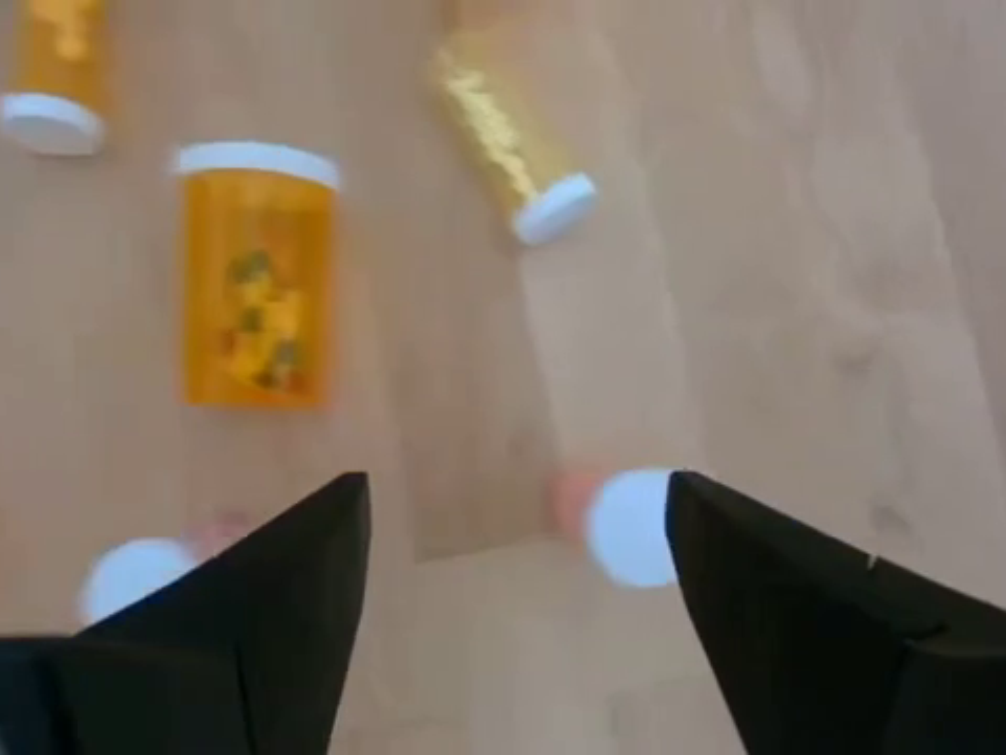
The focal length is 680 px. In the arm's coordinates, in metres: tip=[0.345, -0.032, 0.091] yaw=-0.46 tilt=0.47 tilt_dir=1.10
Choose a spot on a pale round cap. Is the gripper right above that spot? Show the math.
Pale round cap: at (627, 512)
Spot straight below the gripper: (484, 478)
Gap right in the image ≈ 0.029 m
Gap up in the image ≈ -0.006 m
Image right, in the arm's axes = (cos(yaw), sin(yaw)) = (cos(-0.46), sin(-0.46)) = (0.896, -0.444)
Image up, in the arm's axes = (-sin(yaw), cos(yaw)) = (0.444, 0.896)
Move = gap right * image right + gap up * image up = 0.029 * (0.896, -0.444) + (-0.006) * (0.444, 0.896) = (0.023, -0.018) m
Goal = tip + move = (0.345, -0.032) + (0.023, -0.018) = (0.368, -0.050) m
Length of the move = sqrt(0.023^2 + (-0.018)^2) = 0.029 m
Lined up (within 0.02 m)? 0.029 >= 0.02, so no
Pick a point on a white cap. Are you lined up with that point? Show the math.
White cap: at (51, 124)
Spot straight below the gripper: (484, 478)
Gap right in the image ≈ -0.126 m
Gap up in the image ≈ 0.101 m
Image right, in the arm's axes = (cos(yaw), sin(yaw)) = (cos(-0.46), sin(-0.46)) = (0.896, -0.444)
Image up, in the arm's axes = (-sin(yaw), cos(yaw)) = (0.444, 0.896)
Move = gap right * image right + gap up * image up = -0.126 * (0.896, -0.444) + 0.101 * (0.444, 0.896) = (-0.068, 0.146) m
Goal = tip + move = (0.345, -0.032) + (-0.068, 0.146) = (0.277, 0.114) m
Length of the move = sqrt((-0.068)^2 + 0.146^2) = 0.161 m
Lined up (within 0.02 m)? 0.161 >= 0.02, so no
